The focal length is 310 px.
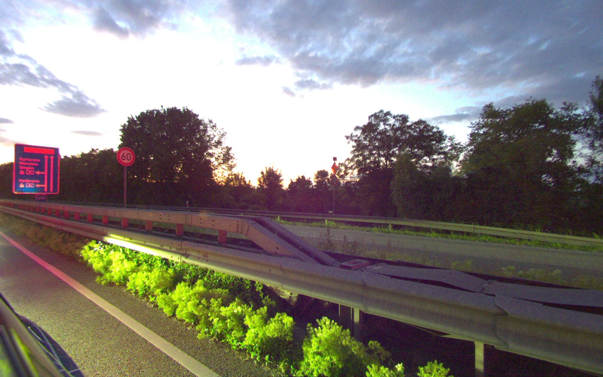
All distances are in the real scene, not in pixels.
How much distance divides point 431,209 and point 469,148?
4.15 meters

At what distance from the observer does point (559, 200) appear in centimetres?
1397

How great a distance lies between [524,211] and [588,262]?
7209 mm

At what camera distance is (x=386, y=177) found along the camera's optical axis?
31.7m

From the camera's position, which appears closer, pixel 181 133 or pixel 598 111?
pixel 598 111

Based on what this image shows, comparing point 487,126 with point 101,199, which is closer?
point 487,126

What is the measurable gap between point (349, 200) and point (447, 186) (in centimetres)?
1939

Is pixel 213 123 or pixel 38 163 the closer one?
pixel 38 163

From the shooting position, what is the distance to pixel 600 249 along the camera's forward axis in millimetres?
10329

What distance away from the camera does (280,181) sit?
142 ft

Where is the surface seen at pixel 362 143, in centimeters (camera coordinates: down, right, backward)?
(-495, 765, -3628)

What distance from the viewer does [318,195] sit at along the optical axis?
119ft

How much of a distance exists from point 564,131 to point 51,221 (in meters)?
19.7

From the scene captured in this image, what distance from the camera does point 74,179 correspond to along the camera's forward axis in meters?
60.0

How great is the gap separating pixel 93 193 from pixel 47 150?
1439 inches

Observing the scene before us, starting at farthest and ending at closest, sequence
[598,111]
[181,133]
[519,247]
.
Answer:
[181,133] → [598,111] → [519,247]

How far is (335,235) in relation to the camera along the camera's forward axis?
45.0 feet

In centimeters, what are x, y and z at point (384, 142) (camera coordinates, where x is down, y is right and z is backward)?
(-452, 905, -3231)

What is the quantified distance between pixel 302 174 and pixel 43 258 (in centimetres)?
7308

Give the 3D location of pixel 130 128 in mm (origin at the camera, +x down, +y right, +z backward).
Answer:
(-6885, -19821, -37330)

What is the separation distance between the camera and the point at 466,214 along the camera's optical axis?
16.8m

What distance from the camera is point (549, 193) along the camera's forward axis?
45.8ft

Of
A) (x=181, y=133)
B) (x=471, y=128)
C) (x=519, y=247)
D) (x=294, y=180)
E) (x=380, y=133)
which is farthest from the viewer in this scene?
(x=294, y=180)
